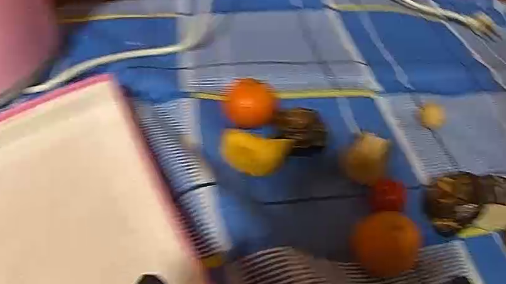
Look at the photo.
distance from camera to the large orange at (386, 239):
22.0 cm
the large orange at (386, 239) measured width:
4.2 cm
